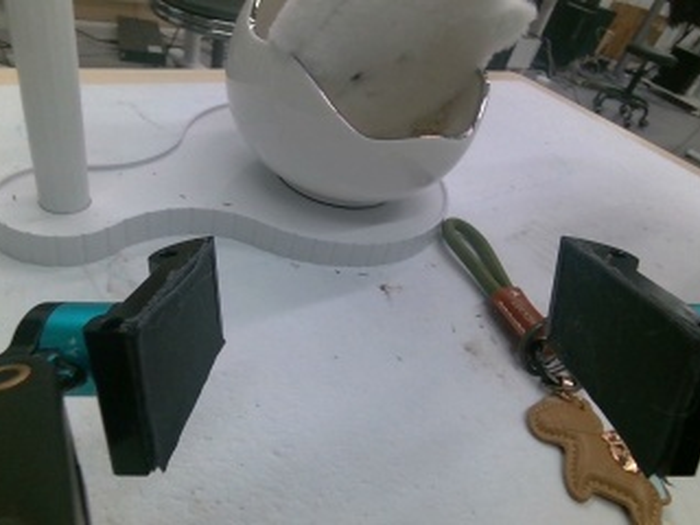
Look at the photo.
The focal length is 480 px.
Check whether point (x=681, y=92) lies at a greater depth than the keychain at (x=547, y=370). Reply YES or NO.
YES
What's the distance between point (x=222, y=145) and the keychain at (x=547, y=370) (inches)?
I'd say 8.5in.
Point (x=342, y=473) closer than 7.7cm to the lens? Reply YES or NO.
NO
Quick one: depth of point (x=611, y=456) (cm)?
Around 19.0cm.
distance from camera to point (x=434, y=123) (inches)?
Around 11.0in.
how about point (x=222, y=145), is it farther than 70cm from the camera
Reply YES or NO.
NO
